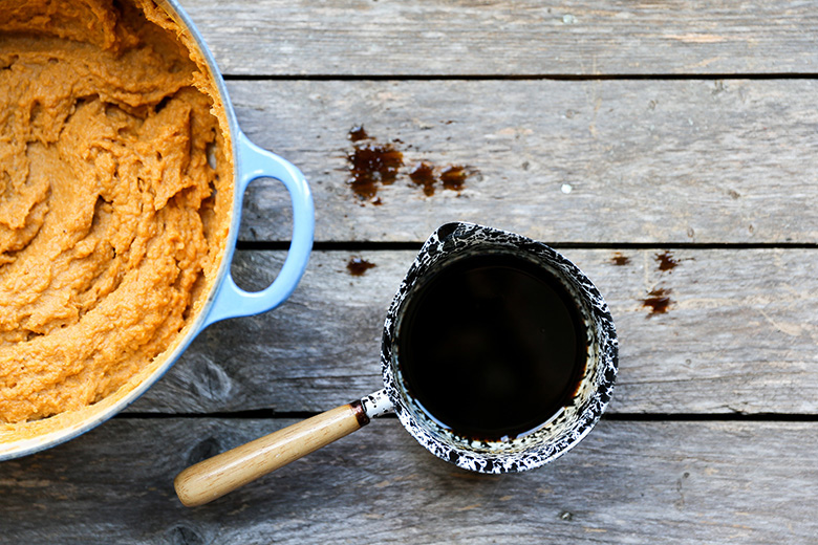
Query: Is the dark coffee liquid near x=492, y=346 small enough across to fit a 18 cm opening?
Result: Yep
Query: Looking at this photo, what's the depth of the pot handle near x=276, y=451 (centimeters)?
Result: 44.7 cm
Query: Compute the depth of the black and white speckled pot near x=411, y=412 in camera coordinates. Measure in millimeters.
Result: 461 mm
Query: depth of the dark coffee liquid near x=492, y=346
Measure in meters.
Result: 0.482 m
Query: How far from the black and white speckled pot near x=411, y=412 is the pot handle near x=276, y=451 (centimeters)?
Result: 7.2 cm
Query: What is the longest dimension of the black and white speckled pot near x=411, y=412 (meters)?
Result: 0.236 m
